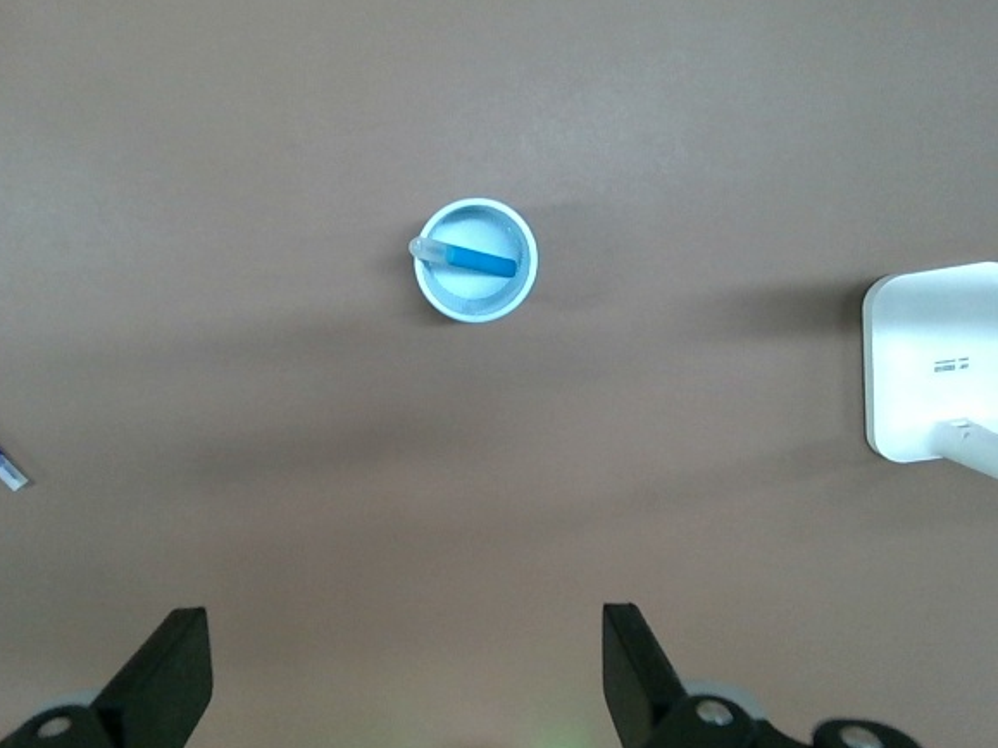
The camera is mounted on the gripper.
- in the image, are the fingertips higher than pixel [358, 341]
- no
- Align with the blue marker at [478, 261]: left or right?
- right
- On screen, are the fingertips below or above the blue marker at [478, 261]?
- below
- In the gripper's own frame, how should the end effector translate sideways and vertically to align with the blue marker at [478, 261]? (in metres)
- 0.036 m to the right and 0.105 m up
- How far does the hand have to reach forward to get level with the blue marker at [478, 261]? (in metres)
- 0.375 m
